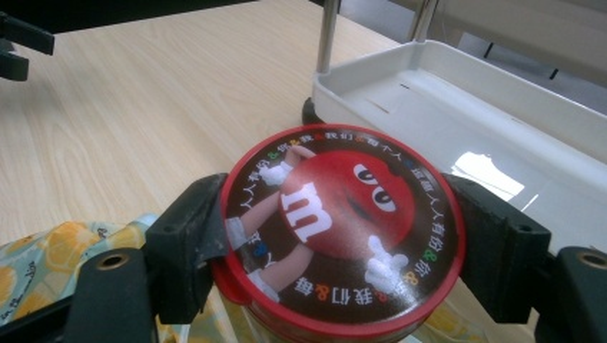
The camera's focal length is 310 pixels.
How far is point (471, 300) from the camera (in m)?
0.229
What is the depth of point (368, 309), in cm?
6.6
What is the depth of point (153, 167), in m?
0.301
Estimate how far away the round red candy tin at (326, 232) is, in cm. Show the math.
Physical span ≈ 6.0 cm
Edge pixels: (226, 232), (463, 232)
Apparent span = 463 - 226 = 237 px
Distance = focal length * physical span / apparent span = 310 * 6.0 / 237 = 7.8 cm
